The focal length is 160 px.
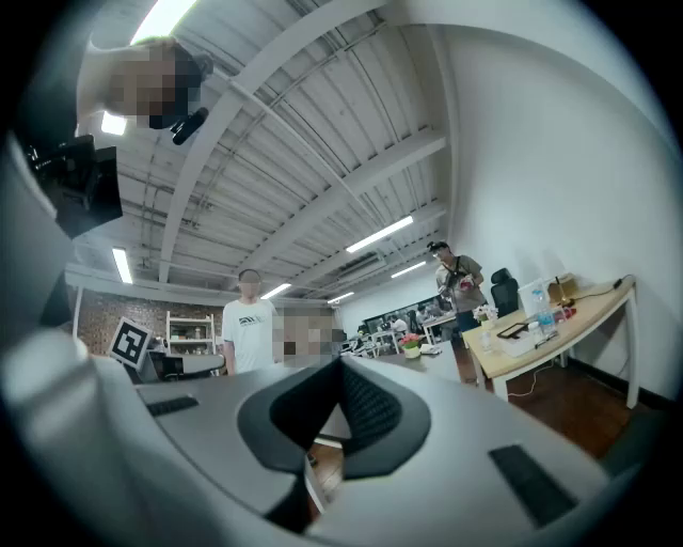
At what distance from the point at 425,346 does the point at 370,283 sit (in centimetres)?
431.2

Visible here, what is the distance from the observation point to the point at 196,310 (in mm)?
3241

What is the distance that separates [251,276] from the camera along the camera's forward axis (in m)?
1.38

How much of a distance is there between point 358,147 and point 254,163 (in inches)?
50.73

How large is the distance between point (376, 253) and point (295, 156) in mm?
3535

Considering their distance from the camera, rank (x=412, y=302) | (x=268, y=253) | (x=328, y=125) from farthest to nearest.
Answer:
(x=412, y=302), (x=268, y=253), (x=328, y=125)

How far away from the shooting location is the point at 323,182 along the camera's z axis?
83.47 inches

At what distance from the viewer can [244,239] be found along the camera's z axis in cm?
275.2

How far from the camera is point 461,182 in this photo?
1971mm

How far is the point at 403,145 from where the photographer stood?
167.1 centimetres

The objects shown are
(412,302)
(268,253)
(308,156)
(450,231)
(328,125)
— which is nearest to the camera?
(328,125)

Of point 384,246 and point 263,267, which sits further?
point 384,246

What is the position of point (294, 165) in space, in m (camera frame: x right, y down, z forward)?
(-0.598, -1.318, 1.744)

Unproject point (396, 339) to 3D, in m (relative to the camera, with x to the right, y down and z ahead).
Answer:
(1.659, 2.080, 4.573)

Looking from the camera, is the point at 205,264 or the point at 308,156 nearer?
the point at 308,156

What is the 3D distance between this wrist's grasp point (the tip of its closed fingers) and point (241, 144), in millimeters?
2147

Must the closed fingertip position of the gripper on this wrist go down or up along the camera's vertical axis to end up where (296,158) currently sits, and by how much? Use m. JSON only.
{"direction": "up", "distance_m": 1.415}

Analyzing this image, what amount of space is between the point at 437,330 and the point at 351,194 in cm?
397.6

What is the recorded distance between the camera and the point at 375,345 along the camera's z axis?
7.867 feet

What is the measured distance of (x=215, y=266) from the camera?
10.404 ft

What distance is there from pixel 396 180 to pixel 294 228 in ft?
6.14

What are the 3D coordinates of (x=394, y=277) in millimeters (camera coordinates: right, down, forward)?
(1806, 208, 5419)

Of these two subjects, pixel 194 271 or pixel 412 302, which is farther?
pixel 412 302

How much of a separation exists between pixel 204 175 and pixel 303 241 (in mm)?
2160

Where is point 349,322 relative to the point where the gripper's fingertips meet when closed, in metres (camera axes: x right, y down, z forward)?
(0.273, 1.799, 5.590)

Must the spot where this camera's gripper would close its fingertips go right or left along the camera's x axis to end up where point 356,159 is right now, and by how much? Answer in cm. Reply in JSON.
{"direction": "right", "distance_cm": 20.7}

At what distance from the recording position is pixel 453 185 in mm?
2159
